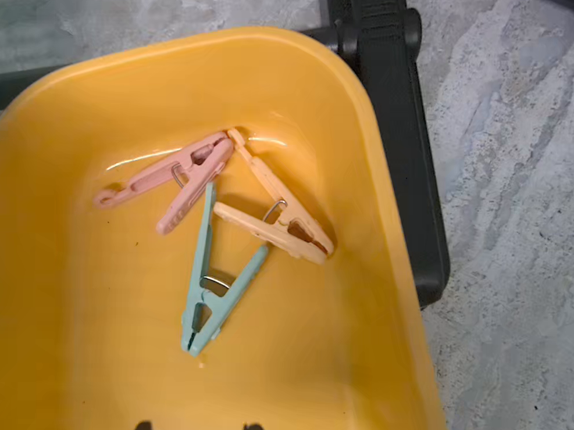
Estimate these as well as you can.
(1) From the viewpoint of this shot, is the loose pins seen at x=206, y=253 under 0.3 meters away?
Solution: Yes
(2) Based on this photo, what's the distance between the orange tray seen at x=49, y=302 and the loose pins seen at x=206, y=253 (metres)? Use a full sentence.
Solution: As the crow flies, the orange tray seen at x=49, y=302 to the loose pins seen at x=206, y=253 is 0.084 meters.
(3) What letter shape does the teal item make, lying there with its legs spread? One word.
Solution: V
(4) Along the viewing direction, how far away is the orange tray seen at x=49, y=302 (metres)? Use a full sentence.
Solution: The image puts the orange tray seen at x=49, y=302 at a depth of 0.177 meters.
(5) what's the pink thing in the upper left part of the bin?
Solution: It's a pink plastic clothespin.
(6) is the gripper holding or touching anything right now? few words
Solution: No, nothing visible in its grip
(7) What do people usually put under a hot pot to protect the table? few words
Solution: A trivet or pot holder
